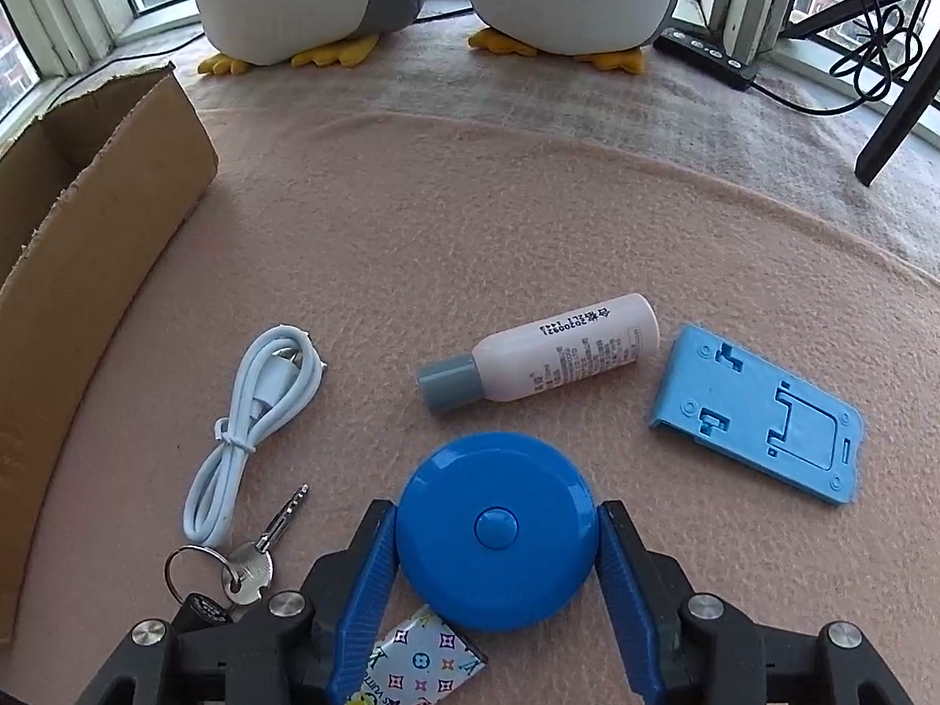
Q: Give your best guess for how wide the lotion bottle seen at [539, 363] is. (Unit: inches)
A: 0.8
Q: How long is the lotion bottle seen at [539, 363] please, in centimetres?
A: 7.1
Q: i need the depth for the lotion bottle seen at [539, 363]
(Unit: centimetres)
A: 13.4
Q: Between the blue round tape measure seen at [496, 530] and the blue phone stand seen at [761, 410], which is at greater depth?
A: blue phone stand
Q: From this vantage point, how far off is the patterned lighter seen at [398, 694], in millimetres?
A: 104
